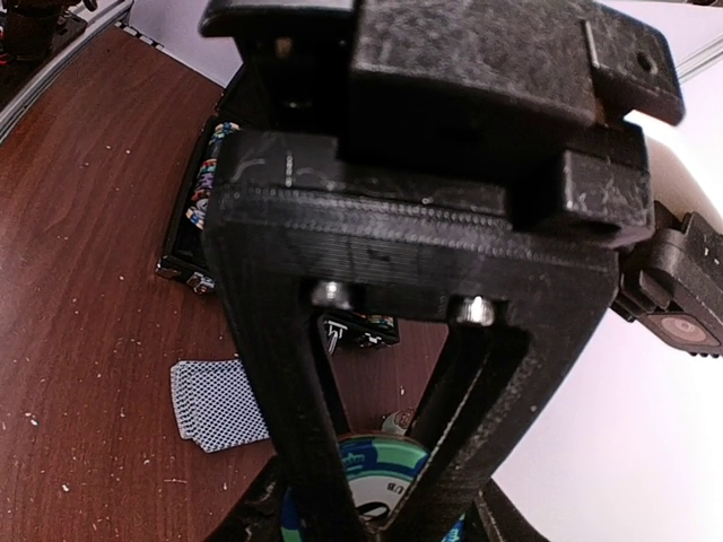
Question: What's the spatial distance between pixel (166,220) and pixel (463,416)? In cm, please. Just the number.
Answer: 35.4

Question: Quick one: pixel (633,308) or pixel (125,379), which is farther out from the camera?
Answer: pixel (125,379)

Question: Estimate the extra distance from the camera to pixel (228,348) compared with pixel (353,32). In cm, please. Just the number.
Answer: 29.8

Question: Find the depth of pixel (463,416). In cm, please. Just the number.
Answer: 6.4

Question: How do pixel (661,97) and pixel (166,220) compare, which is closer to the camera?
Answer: pixel (661,97)

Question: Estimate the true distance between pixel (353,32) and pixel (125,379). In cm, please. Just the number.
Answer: 30.5

